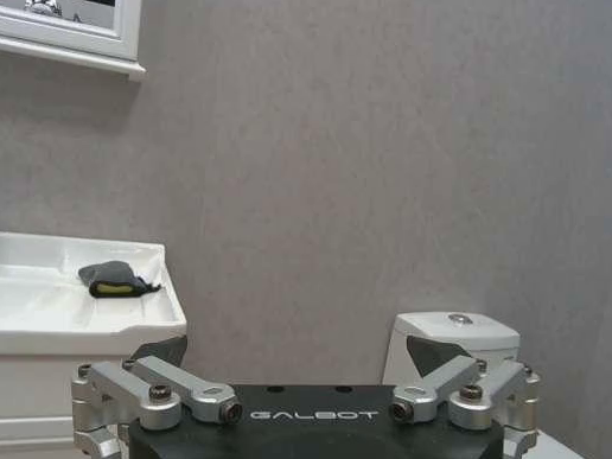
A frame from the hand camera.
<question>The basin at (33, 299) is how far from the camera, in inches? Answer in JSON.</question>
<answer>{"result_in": 35.0}</answer>
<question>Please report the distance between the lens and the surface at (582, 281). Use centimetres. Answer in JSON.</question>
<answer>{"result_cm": 165.4}</answer>
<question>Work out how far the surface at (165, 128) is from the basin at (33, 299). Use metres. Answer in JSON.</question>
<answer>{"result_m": 0.469}</answer>
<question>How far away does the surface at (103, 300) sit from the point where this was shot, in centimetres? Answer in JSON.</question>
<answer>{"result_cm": 85.1}</answer>
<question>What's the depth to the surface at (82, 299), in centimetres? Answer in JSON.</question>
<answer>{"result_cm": 88.3}</answer>
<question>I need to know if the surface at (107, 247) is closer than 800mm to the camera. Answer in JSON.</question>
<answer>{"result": false}</answer>
